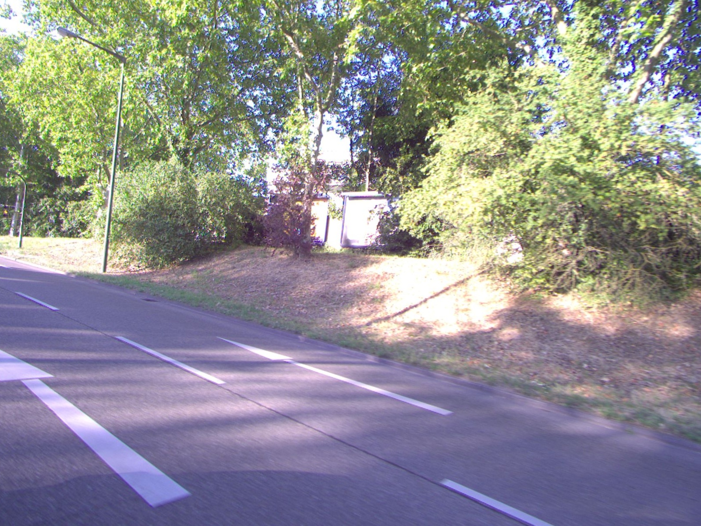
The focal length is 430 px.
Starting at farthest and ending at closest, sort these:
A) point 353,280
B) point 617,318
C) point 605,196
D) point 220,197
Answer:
point 220,197 > point 353,280 > point 617,318 > point 605,196

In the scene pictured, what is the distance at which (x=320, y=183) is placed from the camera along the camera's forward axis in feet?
56.4

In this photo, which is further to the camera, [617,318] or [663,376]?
[617,318]

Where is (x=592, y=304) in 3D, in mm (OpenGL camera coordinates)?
(5755, -973, -10661)

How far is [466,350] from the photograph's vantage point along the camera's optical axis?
9477 mm

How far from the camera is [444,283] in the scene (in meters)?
13.5

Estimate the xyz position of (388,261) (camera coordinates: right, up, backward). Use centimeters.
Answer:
(143, 3, -1666)

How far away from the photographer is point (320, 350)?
885 cm

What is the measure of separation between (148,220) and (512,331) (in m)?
16.5

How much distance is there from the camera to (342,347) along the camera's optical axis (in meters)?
9.08

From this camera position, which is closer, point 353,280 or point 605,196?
point 605,196

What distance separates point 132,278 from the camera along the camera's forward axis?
18692 mm

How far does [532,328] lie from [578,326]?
93 centimetres

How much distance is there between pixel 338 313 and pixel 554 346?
222 inches

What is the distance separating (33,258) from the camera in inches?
936

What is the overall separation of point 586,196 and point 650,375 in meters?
3.36

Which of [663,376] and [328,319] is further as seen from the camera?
[328,319]

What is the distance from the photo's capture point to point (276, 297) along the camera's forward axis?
14.4 m

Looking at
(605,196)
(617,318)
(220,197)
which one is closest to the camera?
(605,196)

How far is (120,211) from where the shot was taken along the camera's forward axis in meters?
20.2

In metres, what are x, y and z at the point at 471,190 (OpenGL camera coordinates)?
(2.67, 1.55, -9.86)

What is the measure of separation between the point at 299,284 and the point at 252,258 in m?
5.23

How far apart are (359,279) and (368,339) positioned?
19.4 ft
